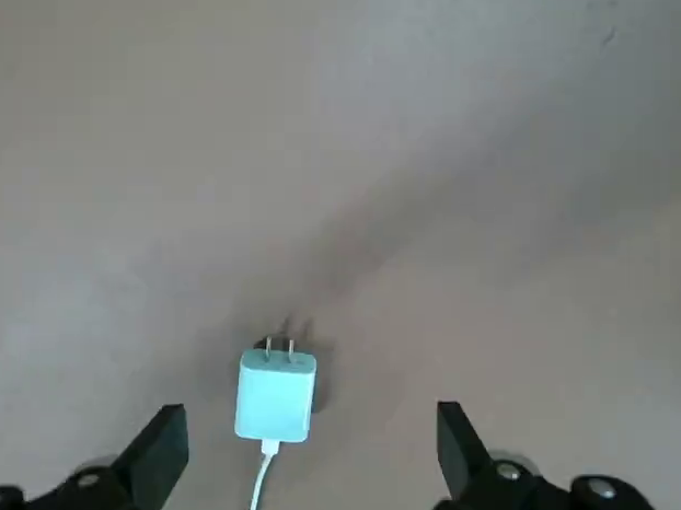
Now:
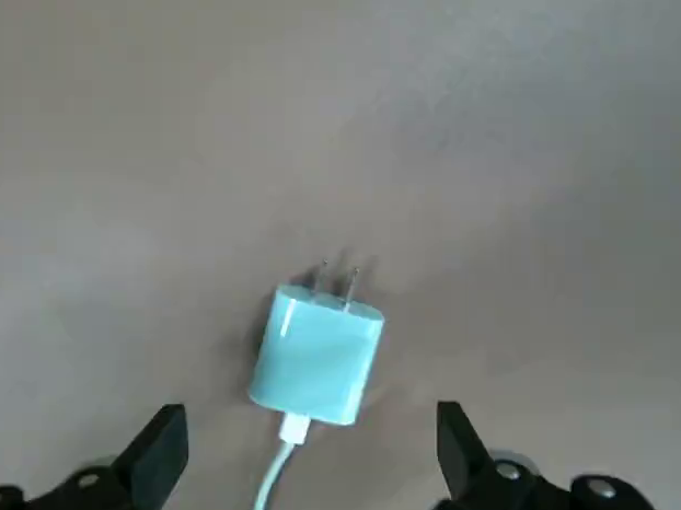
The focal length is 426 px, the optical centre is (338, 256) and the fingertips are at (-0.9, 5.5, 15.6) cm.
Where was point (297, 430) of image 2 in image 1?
[272, 448]
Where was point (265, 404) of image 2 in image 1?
[246, 435]
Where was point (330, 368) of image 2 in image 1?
[285, 407]
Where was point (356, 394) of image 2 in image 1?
[307, 420]
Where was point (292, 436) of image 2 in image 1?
[270, 451]
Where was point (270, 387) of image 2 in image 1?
[247, 425]
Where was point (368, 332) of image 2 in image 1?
[305, 381]
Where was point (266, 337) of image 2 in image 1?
[239, 389]
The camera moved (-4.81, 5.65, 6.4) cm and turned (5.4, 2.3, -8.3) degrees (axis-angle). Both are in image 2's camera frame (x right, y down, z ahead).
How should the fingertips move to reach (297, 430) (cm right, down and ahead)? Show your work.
Same point in image 1: (272, 448)
Lens distortion: small
Without the rotation = (272, 448) rotated by (-5.4, -2.3, 8.3) degrees = (219, 487)
Shift in x = 219 - 297 = -78 px
Pixels from centre = 219 - 338 = -119 px
Depth = (focal length · move right - pixels from centre · move ahead) / shift = (426 · (-4.81) - (-119) · 6.4) / (-78) = (-2049.06 - (-761.6)) / (-78) = -1287.46 / (-78) = 16.5 cm
Right of the camera = (x - centre x) · depth / focal length = (297 - 338) · 16.5 / 426 = -1.6 cm
Down from the camera = (y - centre y) · depth / focal length = (430 - 256) · 16.5 / 426 = 6.7 cm
Offset = (right, down, depth) - fingertips = (-1.6, 6.7, 16.5) - (-0.9, 5.5, 15.6) = (-0.7, 1.2, 0.9) cm
Is that point where the fingertips would close? maybe
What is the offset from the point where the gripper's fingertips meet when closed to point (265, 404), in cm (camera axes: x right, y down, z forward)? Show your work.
Same point in image 1: (246, 435)
Lens distortion: small
Without the rotation = (246, 435) rotated by (-5.4, -2.3, 8.3) degrees = (194, 469)
Shift in x = 194 - 265 = -71 px
Pixels from centre = 194 - 338 = -144 px
Depth = (focal length · move right - pixels from centre · move ahead) / shift = (426 · (-4.81) - (-144) · 6.4) / (-71) = (-2049.06 - (-921.6)) / (-71) = -1127.46 / (-71) = 15.9 cm
Right of the camera = (x - centre x) · depth / focal length = (265 - 338) · 15.9 / 426 = -2.7 cm
Down from the camera = (y - centre y) · depth / focal length = (404 - 256) · 15.9 / 426 = 5.5 cm
Offset = (right, down, depth) - fingertips = (-2.7, 5.5, 15.9) - (-0.9, 5.5, 15.6) = (-1.8, 0.0, 0.3) cm
Is that point where the fingertips would close? yes
